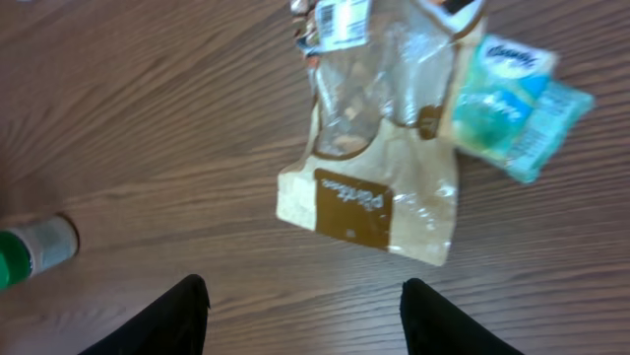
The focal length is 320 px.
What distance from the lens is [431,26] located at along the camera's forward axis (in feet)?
0.704

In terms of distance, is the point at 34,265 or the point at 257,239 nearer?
the point at 257,239

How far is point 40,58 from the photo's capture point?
1.265 feet

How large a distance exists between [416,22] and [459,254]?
0.201m

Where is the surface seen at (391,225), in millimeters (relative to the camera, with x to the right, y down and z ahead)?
(61, 38, 247)

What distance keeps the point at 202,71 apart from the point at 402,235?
0.250 m

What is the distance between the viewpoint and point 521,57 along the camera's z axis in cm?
20.1

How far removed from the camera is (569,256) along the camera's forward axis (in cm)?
26.4

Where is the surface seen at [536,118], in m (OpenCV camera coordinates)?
(0.156, -0.040, 0.219)

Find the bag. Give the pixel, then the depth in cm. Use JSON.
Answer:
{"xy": [379, 177], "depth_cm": 23.9}

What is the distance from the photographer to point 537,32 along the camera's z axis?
236 millimetres

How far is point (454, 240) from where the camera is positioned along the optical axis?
11.37 inches

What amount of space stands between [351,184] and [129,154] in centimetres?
28.1

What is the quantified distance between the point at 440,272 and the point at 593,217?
127 mm

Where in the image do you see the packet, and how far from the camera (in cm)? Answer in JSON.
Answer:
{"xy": [517, 104], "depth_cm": 20.4}

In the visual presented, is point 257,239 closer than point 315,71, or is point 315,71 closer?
point 315,71

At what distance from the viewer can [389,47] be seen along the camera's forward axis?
8.90 inches

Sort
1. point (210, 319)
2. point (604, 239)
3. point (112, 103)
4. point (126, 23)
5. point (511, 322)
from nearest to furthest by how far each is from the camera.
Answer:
1. point (604, 239)
2. point (511, 322)
3. point (126, 23)
4. point (112, 103)
5. point (210, 319)

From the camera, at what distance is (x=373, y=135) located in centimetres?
24.4
